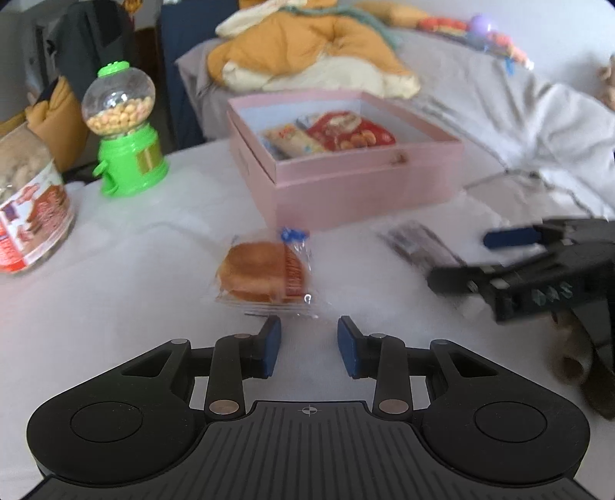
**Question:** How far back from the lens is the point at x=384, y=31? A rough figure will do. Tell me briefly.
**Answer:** I'd estimate 80 cm.

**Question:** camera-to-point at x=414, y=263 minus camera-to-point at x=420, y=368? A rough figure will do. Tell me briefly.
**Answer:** That's about 12 cm.

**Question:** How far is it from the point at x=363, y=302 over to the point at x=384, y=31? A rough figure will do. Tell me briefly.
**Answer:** Around 108 cm, point to point.

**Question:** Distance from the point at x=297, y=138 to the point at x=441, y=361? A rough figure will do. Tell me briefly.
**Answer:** It comes to 24 cm.

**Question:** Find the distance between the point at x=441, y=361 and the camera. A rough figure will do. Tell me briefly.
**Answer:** About 8 cm.

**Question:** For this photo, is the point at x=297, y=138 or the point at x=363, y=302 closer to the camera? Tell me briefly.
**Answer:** The point at x=363, y=302 sits closer.

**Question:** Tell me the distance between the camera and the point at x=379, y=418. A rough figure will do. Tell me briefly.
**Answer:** Approximately 6 cm.

